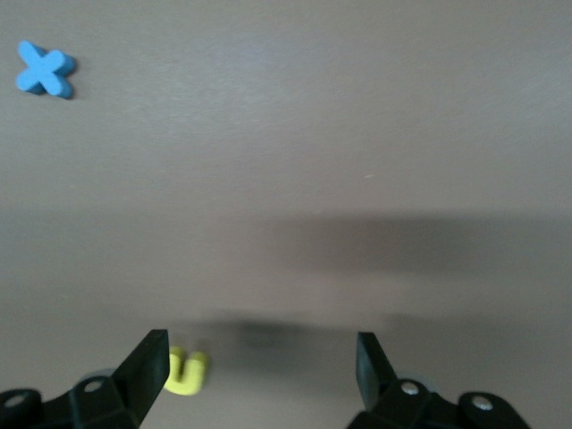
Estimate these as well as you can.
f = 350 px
[request] How far into the scene is the spot at pixel (142, 284), counting from the camera?
Options: 0.20 metres | 0.75 metres | 0.38 metres | 0.10 metres
[reply] 0.20 metres
[request] What distance is the spot at pixel (365, 111) from the camera at?
Options: 0.27 metres | 0.17 metres
[reply] 0.17 metres
[request] How far would I have to move to get from the spot at pixel (487, 163) to the spot at pixel (281, 104) in a straight line?
Options: 0.02 metres | 0.03 metres | 0.06 metres | 0.11 metres
[reply] 0.11 metres
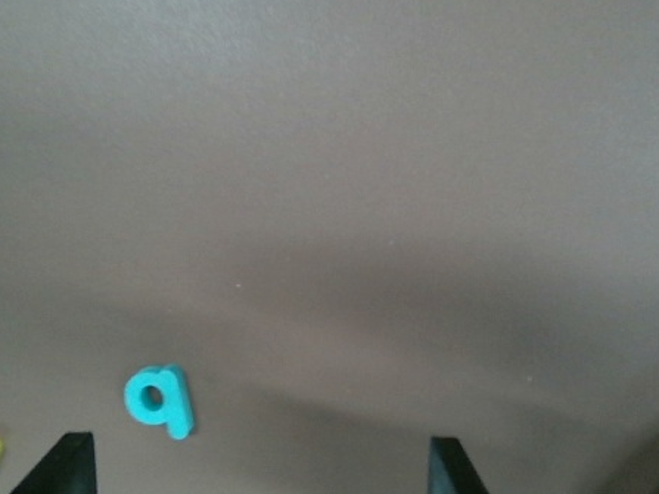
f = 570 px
[request] How far into the scene is the spot at pixel (434, 68), counting from the camera?
Options: 0.22 metres | 0.10 metres
[reply] 0.22 metres
[request] What distance is the spot at pixel (441, 474) from the camera at?
Options: 0.22 metres | 0.13 metres | 0.08 metres | 0.05 metres
[reply] 0.13 metres
[request] How far would I have to move to get from the spot at pixel (441, 474) to the spot at pixel (311, 331) in a straight line?
Options: 0.24 metres | 0.03 metres | 0.05 metres | 0.11 metres
[reply] 0.11 metres
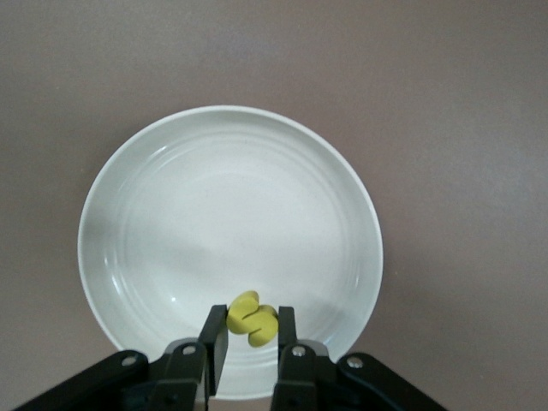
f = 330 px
[request] How far into the scene is the spot at pixel (202, 46), counting from the camera?
Options: 0.31 metres | 0.45 metres | 0.15 metres | 0.22 metres
[reply] 0.22 metres
[request] What distance is the spot at pixel (421, 338) from the camera at?
Options: 0.17 metres | 0.25 metres
[reply] 0.25 metres
[request] How far would I have to move to get from the spot at pixel (6, 133) to the spot at pixel (357, 23) in a straight line?
Options: 0.15 metres | 0.25 metres | 0.05 metres | 0.09 metres
[reply] 0.25 metres
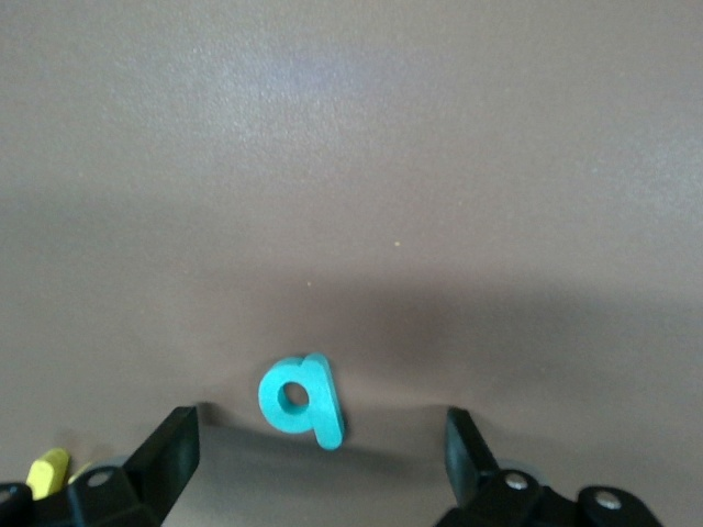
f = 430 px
[request] How far into the scene is the spot at pixel (428, 328), counting from the camera?
Options: 0.30 metres | 0.14 metres | 0.63 metres | 0.07 metres
[reply] 0.14 metres
[request] What distance is the spot at pixel (25, 311) from the camera at?
Options: 0.15 metres | 0.30 metres | 1.17 metres | 0.59 metres
[reply] 0.15 metres
[request] How far would I have to move to get from the spot at pixel (428, 328) to the spot at pixel (296, 380) in a straight line?
Options: 0.07 metres | 0.05 metres | 0.03 metres | 0.10 metres
[reply] 0.05 metres
